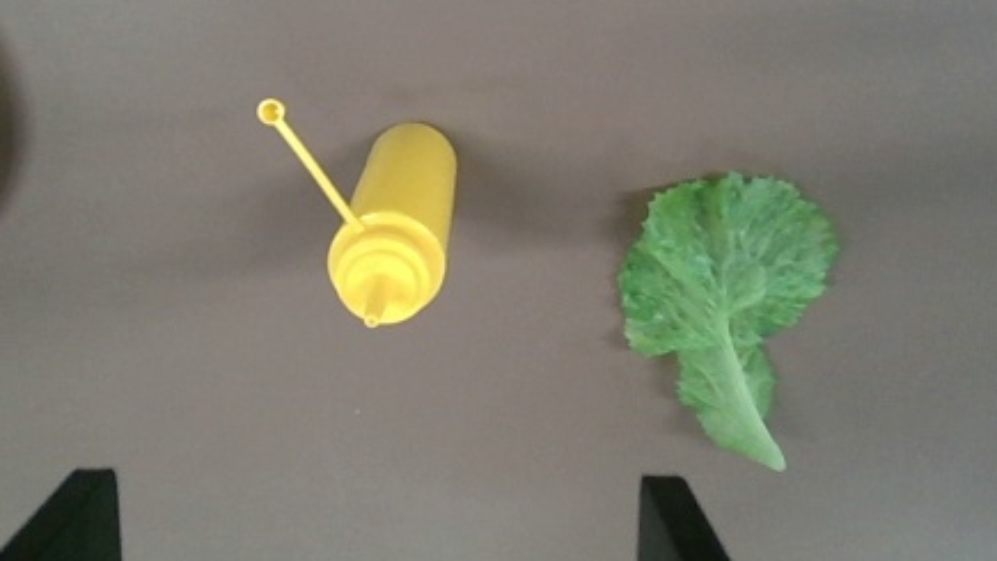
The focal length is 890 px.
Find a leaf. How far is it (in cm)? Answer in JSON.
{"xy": [727, 262], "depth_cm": 47.7}
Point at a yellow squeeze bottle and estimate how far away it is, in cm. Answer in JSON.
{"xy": [386, 255], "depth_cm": 34.1}
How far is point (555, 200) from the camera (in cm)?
48.9
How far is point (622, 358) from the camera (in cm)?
51.9
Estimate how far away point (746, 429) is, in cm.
48.8
